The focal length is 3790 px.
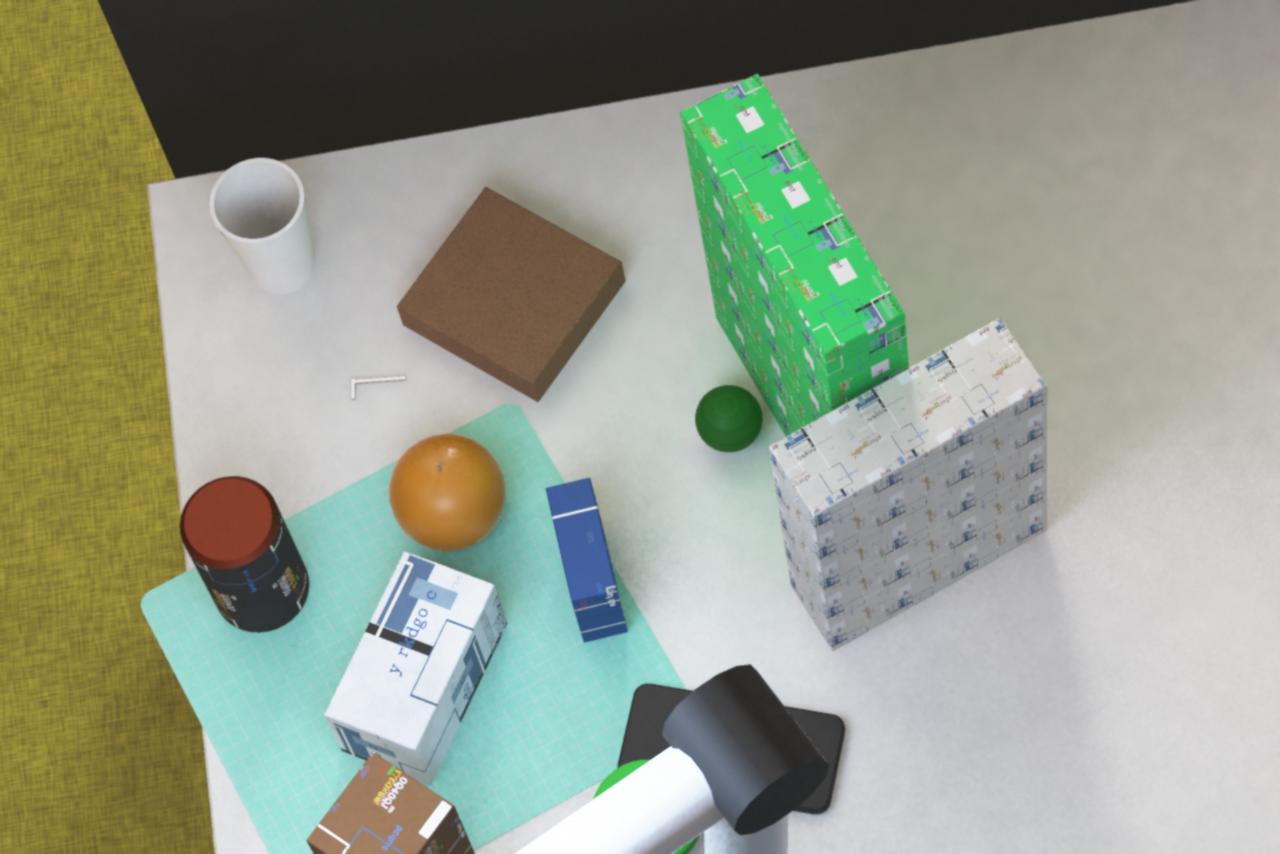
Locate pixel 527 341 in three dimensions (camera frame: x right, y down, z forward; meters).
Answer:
(-0.077, -0.059, 2.612)

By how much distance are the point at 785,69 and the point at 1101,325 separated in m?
0.442

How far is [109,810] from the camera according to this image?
321.1 cm

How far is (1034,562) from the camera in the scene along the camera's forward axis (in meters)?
2.542

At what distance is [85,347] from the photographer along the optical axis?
3.398 meters

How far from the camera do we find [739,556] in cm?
256.5

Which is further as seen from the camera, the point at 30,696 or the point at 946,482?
the point at 30,696

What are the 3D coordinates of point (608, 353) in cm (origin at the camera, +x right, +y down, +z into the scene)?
(-2.2, -5.1, 263.8)

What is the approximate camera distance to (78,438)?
3.361 meters

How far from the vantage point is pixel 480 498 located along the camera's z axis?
2.533 m

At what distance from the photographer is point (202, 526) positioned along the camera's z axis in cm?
247.7

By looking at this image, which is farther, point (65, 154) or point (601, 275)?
point (65, 154)

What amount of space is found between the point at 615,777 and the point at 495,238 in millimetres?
440

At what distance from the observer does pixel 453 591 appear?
2496 millimetres

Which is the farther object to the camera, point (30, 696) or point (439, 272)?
point (30, 696)

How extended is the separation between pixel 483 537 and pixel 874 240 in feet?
1.155

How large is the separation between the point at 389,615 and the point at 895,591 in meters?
0.333
